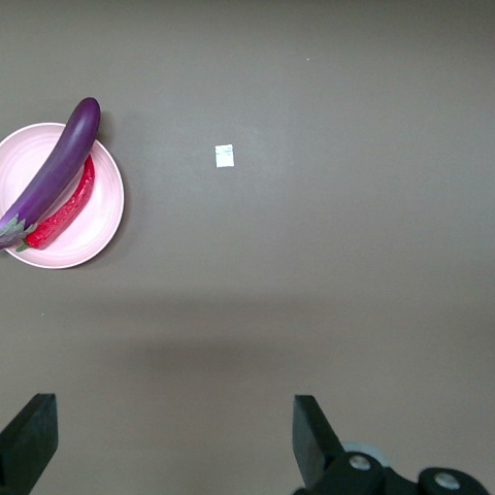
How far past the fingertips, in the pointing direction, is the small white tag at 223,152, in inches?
16 inches.
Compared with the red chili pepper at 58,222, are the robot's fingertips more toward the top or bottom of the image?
Bottom.
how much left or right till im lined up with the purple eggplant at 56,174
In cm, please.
18 centimetres to the left.
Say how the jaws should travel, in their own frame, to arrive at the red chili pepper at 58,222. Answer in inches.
7 inches to the left, then 3 inches up, then 15 inches forward.
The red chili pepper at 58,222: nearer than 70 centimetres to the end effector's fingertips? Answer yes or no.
Yes.
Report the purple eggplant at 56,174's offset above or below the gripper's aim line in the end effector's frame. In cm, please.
13 centimetres up.
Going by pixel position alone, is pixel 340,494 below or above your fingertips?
Below.
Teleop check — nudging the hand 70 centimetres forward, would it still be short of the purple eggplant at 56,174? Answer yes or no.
No.
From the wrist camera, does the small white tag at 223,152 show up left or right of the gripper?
Right.
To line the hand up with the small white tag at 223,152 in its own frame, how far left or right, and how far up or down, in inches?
2 inches to the right, then 7 inches up.
